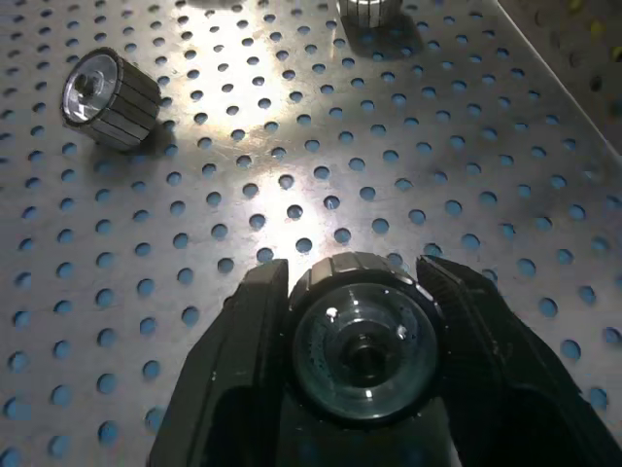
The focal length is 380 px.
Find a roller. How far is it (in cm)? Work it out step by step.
Pixel: (106, 86)
Edge pixels: (70, 72), (149, 131)
Size in the image = √((149 - 70)² + (131 - 72)²) = 99 px
Physical size ≈ 4.0 cm
Depth = focal length · physical size / size in the image = 380 · 4.0 / 99 = 15.4 cm
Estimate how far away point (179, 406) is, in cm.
6.1
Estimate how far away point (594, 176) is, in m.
0.149
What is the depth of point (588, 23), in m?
0.158
